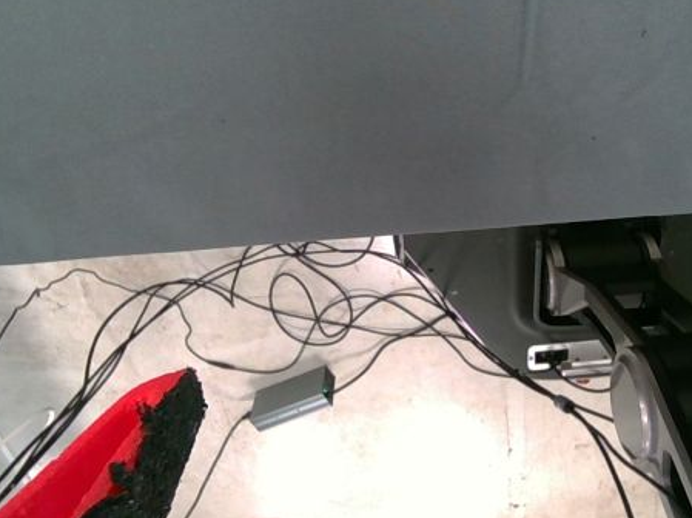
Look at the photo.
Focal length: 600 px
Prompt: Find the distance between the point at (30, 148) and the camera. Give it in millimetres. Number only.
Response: 263

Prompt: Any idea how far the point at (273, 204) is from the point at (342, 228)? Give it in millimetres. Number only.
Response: 33

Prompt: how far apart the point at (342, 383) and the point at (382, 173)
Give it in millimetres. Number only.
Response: 1305

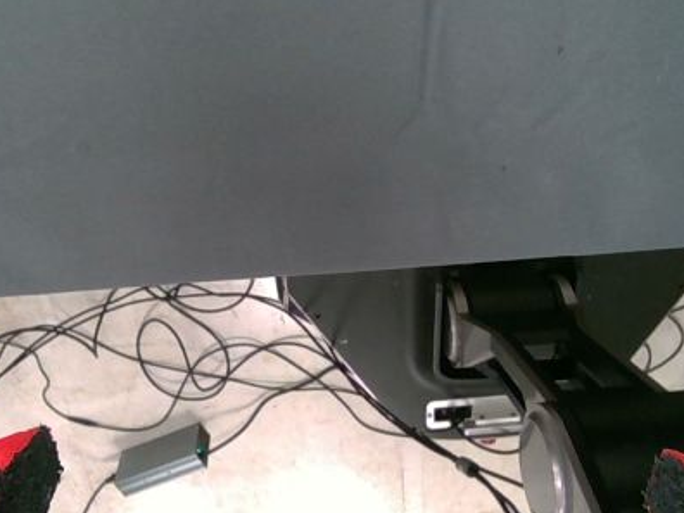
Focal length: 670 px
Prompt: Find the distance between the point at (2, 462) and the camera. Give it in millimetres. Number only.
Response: 78

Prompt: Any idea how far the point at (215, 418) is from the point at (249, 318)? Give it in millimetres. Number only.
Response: 277

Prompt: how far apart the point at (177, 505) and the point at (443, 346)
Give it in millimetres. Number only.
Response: 921

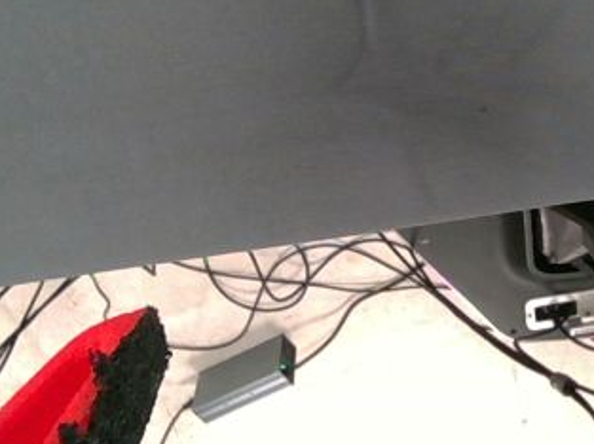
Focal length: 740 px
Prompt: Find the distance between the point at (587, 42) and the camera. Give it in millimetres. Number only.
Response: 206

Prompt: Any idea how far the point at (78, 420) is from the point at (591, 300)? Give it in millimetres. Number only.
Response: 1001

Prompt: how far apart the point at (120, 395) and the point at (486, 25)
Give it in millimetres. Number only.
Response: 157

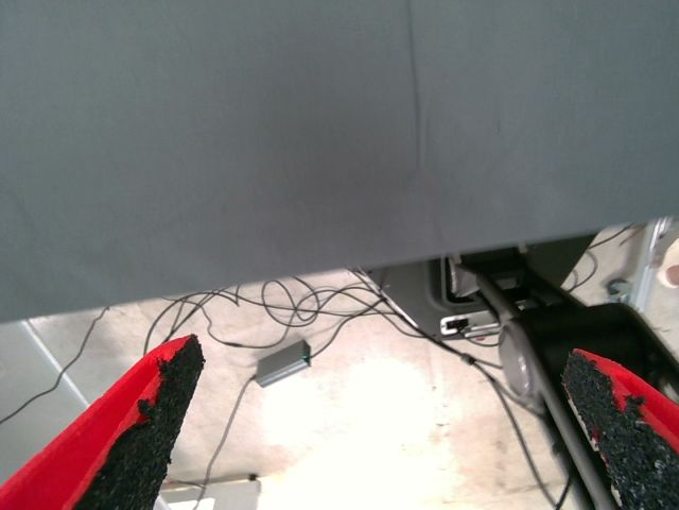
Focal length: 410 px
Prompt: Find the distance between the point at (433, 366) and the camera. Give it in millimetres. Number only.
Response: 1602

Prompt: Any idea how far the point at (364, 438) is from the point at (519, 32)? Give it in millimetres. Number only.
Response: 1861

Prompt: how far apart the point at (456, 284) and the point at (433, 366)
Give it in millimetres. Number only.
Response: 765

